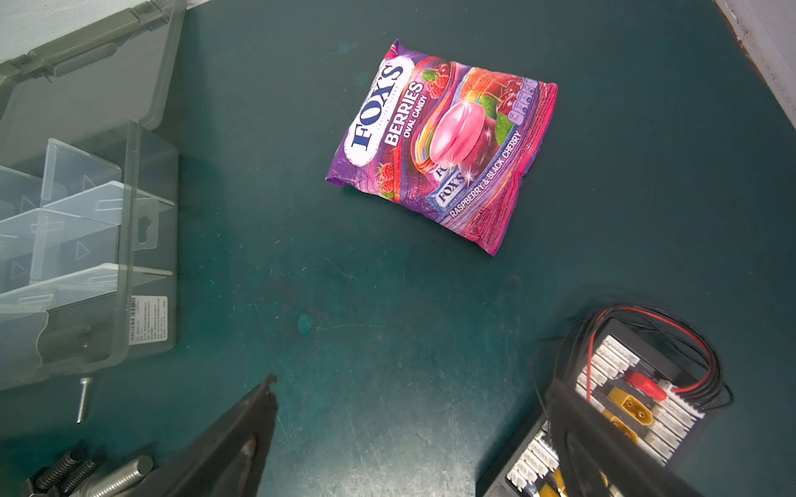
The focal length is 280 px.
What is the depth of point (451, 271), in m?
0.22
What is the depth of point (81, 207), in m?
0.24
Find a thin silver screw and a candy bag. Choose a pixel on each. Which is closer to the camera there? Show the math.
Thin silver screw: pixel (84, 389), depth: about 24.9 cm
Candy bag: pixel (440, 143), depth: about 20.9 cm
Compare the depths: 20.9 < 24.9
Closer: candy bag
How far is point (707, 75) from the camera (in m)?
0.22
